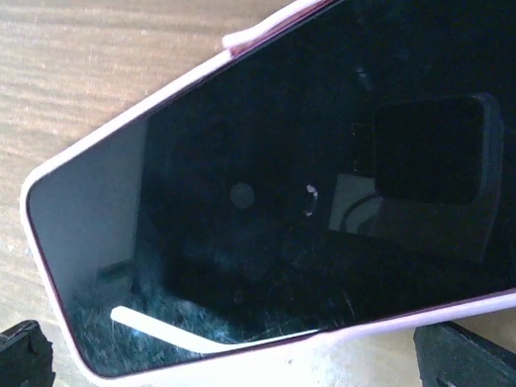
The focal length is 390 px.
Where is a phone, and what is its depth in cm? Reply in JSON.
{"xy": [339, 178], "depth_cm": 9.1}
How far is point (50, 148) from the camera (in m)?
0.136
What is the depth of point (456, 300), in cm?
8.6
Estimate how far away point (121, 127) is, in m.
0.114
